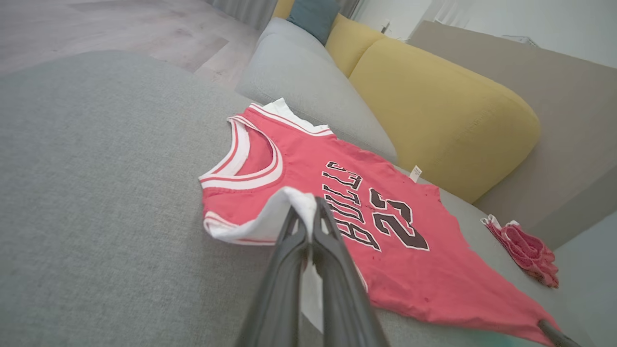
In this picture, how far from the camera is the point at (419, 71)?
954 mm
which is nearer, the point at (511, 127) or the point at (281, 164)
the point at (281, 164)
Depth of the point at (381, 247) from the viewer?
286 mm
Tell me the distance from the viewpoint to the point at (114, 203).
178 mm
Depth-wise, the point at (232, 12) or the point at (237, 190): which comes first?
the point at (237, 190)
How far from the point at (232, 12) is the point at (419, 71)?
3156 mm
